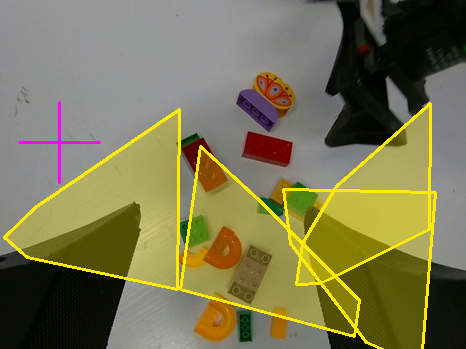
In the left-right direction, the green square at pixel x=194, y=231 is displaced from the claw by four centimetres to the left.
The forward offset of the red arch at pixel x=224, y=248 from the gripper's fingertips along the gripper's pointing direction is seven centimetres.
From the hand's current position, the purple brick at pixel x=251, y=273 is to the right.
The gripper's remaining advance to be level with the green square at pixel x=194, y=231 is nine centimetres.
